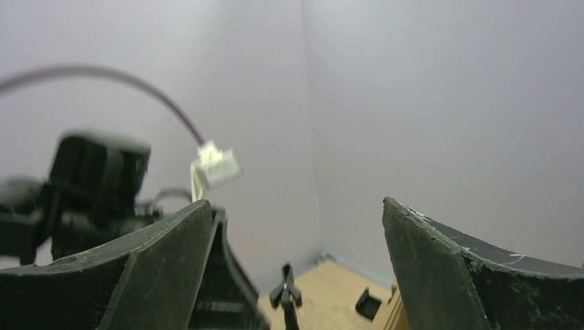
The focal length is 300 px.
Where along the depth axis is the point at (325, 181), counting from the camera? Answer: Close to 92.6 centimeters.
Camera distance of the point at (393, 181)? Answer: 72.6 centimeters.
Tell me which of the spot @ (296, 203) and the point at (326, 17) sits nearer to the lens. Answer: I'd say the point at (326, 17).
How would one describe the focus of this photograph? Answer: Soft and rather blurry.
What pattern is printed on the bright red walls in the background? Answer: The walls are not red or patterned; they are plain and pale grey.
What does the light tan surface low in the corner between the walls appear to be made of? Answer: It appears to be made of wood or a similar board material.
